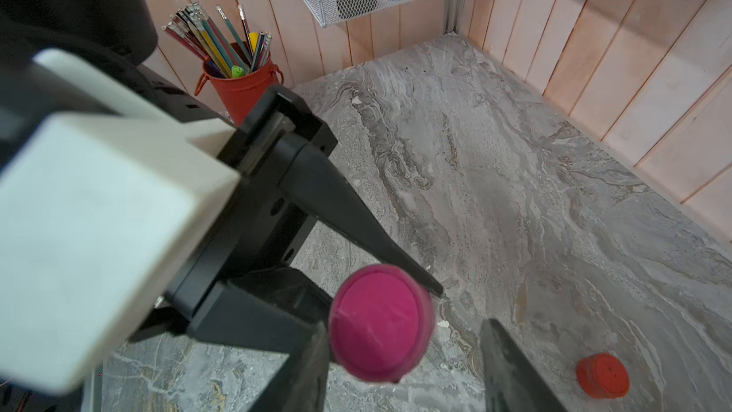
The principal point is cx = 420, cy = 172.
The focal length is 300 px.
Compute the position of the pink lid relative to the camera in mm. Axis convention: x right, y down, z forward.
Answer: (-13, 53, 95)
